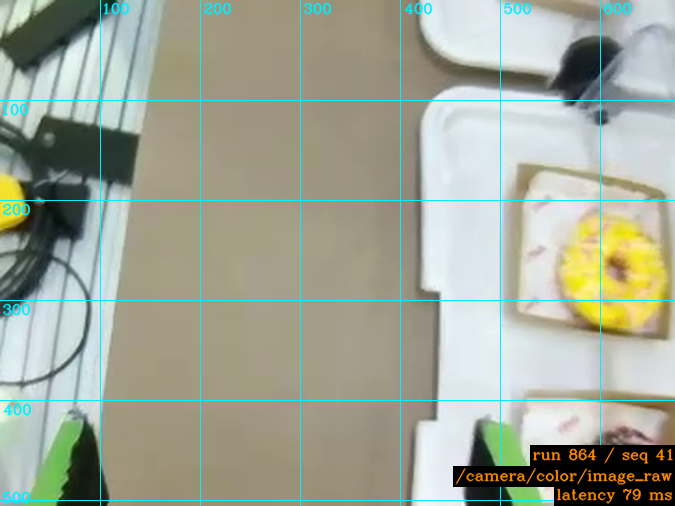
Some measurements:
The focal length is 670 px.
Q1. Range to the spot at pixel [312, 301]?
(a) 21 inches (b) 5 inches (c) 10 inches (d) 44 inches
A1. (a)

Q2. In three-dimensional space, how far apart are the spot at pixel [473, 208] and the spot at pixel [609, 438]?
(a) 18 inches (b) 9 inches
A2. (b)

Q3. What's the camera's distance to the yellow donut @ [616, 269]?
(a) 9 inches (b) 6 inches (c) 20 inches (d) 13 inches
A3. (c)

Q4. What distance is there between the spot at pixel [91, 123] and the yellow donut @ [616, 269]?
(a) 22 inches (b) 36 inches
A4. (a)

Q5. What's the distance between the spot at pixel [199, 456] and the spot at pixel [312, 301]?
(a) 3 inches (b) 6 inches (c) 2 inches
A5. (b)

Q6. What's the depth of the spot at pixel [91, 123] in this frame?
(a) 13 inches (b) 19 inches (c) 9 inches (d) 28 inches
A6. (d)

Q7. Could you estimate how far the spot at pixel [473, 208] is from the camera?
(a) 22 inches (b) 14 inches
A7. (a)

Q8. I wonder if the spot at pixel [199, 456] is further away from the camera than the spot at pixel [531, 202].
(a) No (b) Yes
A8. (a)

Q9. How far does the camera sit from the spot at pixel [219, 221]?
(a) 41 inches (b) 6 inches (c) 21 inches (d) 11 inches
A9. (c)

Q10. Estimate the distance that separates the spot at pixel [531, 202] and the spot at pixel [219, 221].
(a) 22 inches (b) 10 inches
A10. (b)

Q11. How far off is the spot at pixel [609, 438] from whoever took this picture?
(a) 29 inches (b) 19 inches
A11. (b)

